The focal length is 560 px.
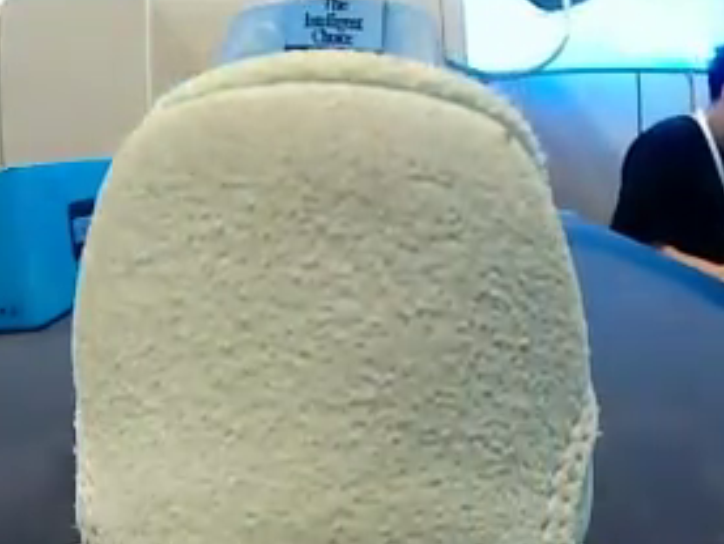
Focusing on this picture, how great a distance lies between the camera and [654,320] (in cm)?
36.9

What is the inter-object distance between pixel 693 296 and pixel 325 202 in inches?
18.91

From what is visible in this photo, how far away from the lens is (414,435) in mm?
48

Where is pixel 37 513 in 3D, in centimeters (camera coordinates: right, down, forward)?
(-12.4, 8.8, 16.9)

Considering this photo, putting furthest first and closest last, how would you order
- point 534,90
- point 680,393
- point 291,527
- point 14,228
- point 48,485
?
point 534,90
point 14,228
point 680,393
point 48,485
point 291,527

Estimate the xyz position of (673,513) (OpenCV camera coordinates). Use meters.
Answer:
(0.110, 0.081, 0.157)

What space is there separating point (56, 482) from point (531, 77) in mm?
2189

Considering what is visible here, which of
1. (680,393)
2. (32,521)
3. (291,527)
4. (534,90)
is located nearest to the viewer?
(291,527)

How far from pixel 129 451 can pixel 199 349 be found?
13 mm

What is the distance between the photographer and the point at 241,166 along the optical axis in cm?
5.2

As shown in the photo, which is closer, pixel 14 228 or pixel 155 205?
pixel 155 205

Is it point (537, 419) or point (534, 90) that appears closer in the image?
point (537, 419)

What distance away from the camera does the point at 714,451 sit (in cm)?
19.2

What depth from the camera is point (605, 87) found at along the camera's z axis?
1950mm

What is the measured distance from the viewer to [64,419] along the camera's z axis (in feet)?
0.82

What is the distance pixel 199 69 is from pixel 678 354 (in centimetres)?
269.7

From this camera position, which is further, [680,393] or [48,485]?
[680,393]

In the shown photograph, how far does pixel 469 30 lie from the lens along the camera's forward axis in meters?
1.99

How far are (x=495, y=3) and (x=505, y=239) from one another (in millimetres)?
2147

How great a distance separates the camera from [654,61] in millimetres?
1528

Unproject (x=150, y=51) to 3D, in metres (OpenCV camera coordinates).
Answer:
(-1.105, -1.200, 2.627)

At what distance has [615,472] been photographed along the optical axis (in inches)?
7.41

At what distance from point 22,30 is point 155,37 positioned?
72.8cm
